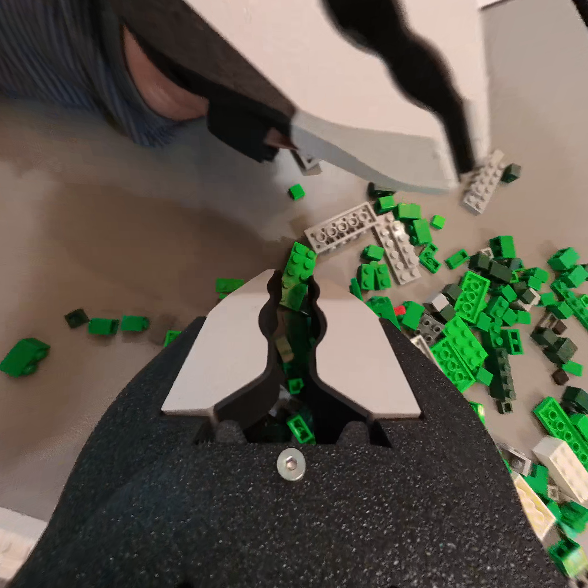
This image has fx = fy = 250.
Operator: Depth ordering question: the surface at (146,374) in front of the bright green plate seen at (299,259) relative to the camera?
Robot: Yes
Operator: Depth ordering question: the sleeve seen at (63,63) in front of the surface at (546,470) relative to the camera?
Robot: Yes
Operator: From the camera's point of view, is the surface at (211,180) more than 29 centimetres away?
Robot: No
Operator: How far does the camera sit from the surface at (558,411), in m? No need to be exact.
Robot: Its depth is about 0.16 metres.
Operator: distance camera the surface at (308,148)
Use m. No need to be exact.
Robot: Roughly 0.08 metres from the viewpoint.
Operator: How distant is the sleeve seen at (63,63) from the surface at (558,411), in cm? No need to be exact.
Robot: I get 33 centimetres.
